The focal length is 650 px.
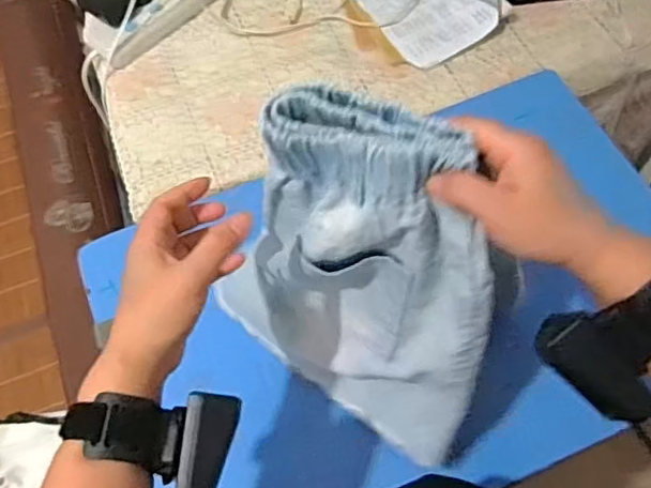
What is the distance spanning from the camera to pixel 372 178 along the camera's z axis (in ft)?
1.285

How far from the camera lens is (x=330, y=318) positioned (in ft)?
1.914

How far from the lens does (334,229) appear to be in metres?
0.443

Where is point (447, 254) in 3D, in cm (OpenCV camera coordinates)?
(8.0, 0.7, 42.9)

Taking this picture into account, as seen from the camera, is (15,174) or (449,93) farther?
(15,174)

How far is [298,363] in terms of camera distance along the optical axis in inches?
24.74

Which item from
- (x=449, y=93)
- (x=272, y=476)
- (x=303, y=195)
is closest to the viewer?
(x=303, y=195)

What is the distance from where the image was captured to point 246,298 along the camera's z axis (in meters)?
0.637

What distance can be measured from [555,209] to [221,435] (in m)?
0.236

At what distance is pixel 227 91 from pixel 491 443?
1.737 ft

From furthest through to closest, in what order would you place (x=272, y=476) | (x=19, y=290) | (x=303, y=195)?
(x=19, y=290) → (x=272, y=476) → (x=303, y=195)

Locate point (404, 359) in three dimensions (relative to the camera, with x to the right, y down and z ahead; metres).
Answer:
(0.061, 0.089, 0.505)

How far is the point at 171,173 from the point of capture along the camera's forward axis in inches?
30.61

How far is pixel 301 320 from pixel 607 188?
1.248ft

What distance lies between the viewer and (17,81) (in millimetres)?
1273

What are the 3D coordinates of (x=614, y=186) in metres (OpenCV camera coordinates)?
(0.320, -0.064, 0.721)

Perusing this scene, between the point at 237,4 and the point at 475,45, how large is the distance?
0.329 meters

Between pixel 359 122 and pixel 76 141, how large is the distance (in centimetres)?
96.9

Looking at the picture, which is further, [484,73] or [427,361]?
[484,73]

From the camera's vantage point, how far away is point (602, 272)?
365 mm

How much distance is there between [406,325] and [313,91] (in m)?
0.188

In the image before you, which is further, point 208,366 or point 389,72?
point 389,72

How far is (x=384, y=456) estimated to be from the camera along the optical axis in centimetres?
57.9
